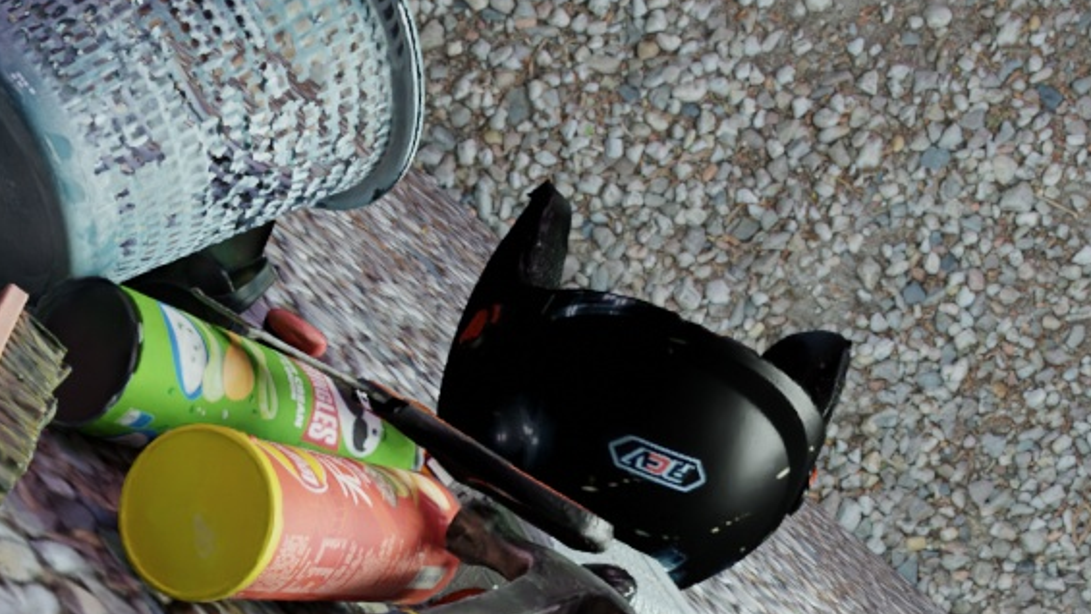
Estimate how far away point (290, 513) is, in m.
0.76
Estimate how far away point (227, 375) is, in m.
0.83
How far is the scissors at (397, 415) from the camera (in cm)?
84.0
